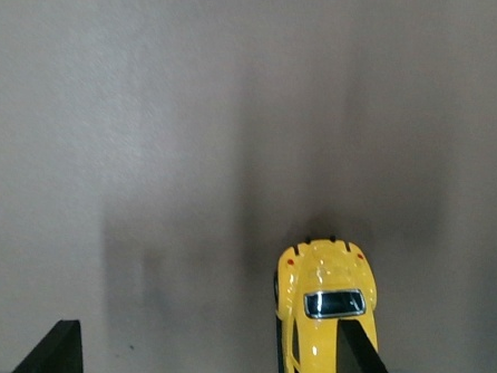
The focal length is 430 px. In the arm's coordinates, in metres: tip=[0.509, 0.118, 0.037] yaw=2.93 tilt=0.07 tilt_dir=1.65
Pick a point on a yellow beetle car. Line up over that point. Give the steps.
Yellow beetle car: at (324, 281)
Going straight down, the gripper lands at: (214, 276)
Offset right in the image ~ 0.048 m
Offset up in the image ~ 0.008 m
Image right, in the arm's axes = (cos(yaw), sin(yaw)) = (cos(2.93), sin(2.93)) = (-0.978, 0.210)
Image up, in the arm's axes = (-sin(yaw), cos(yaw)) = (-0.210, -0.978)
Move = offset right * image right + offset up * image up = 0.048 * (-0.978, 0.210) + 0.008 * (-0.210, -0.978) = (-0.049, 0.002) m
Target = tip + move = (0.509, 0.118) + (-0.049, 0.002) = (0.460, 0.120) m
Length of the move = sqrt((-0.049)**2 + 0.002**2) = 0.049 m
Already lined up (within 0.02 m)? 0.049 >= 0.02, so no
